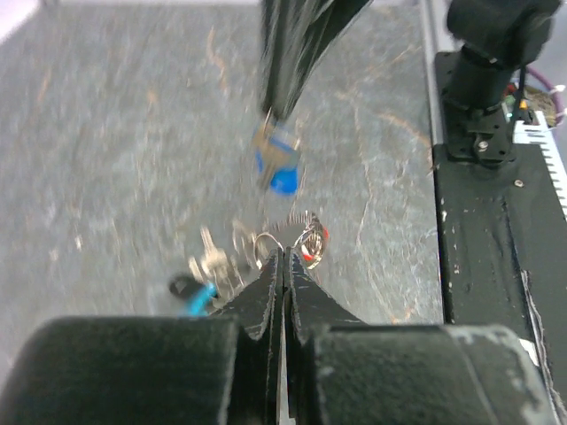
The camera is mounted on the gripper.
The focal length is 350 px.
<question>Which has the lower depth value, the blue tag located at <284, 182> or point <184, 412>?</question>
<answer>The nearer one is point <184, 412>.</answer>
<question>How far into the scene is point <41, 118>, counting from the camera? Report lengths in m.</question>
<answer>The depth is 0.465m.</answer>
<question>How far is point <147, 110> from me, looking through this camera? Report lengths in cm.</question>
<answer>It's 46.0cm away.</answer>
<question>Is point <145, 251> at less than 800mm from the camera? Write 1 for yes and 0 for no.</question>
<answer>1</answer>
